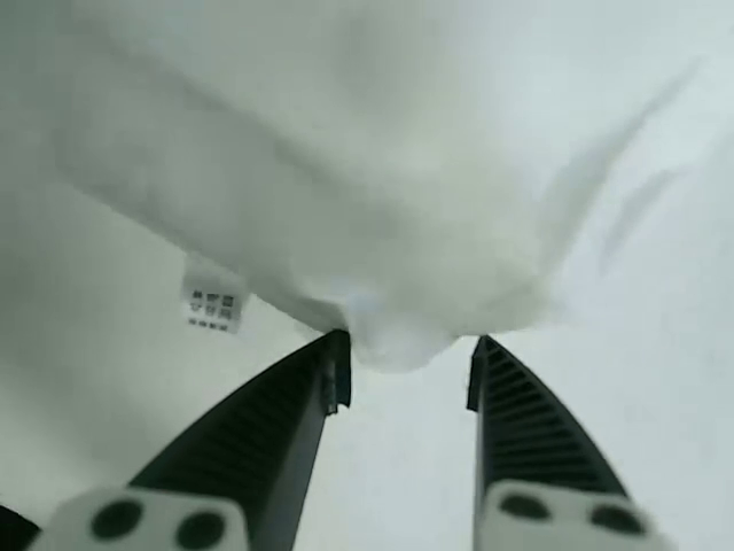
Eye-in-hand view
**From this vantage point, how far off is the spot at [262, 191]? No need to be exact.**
roughly 6 in

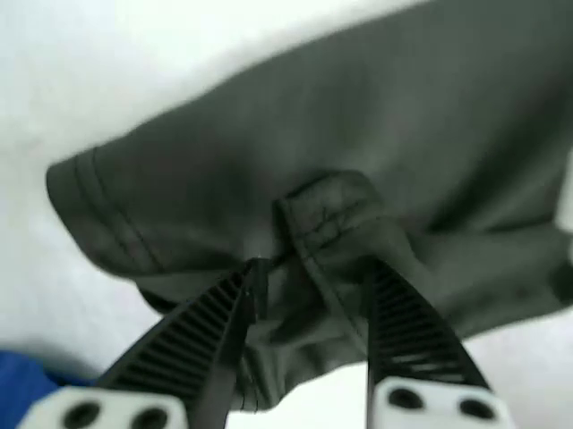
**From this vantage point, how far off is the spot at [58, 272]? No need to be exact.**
roughly 6 in

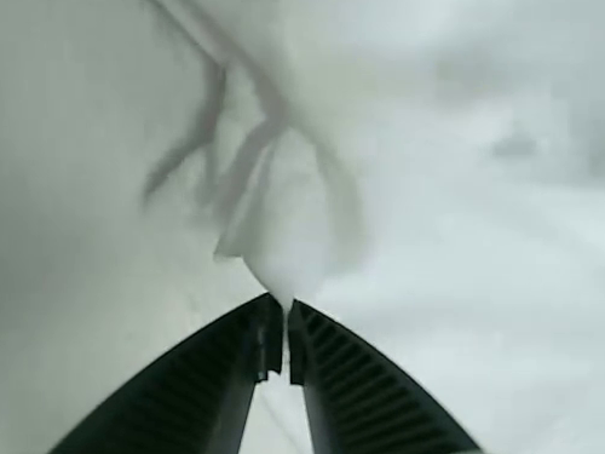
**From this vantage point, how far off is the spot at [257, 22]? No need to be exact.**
roughly 5 in

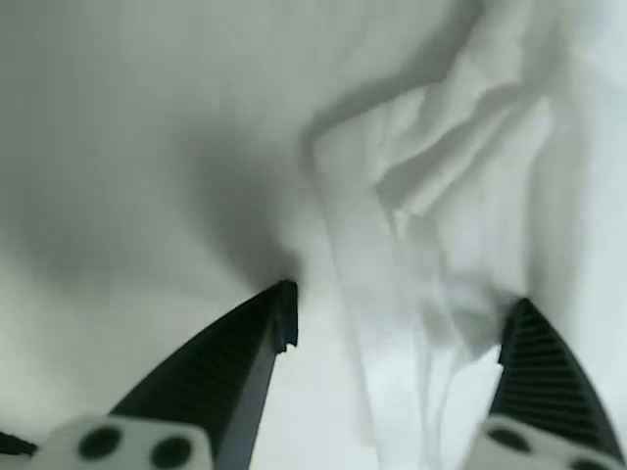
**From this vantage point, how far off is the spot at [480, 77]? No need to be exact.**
roughly 4 in

